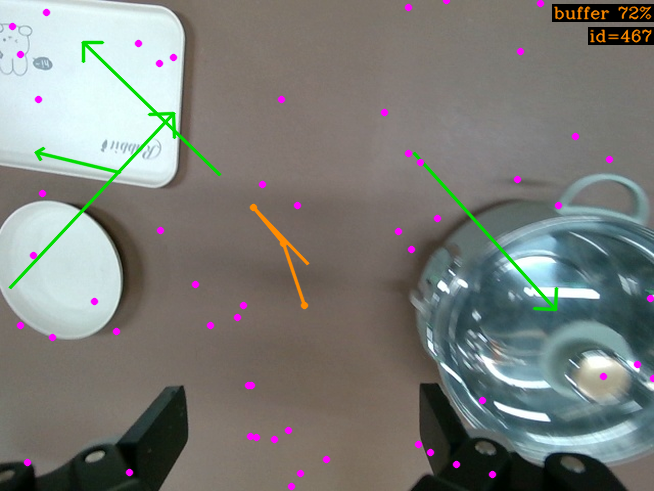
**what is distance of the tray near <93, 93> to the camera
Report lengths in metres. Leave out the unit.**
0.514

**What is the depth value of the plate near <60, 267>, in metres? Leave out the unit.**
0.575

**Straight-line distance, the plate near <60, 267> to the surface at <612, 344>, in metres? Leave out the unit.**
0.677

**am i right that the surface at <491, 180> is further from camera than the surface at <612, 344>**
yes

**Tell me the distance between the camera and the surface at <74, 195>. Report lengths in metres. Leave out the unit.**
0.549

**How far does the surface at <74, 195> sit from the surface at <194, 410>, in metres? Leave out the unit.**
0.355

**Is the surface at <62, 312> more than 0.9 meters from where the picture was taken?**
no

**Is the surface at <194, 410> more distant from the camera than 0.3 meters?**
yes

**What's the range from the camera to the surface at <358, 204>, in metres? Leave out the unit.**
0.493

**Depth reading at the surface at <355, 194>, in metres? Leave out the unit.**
0.491

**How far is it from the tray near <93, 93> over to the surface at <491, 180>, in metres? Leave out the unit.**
0.517

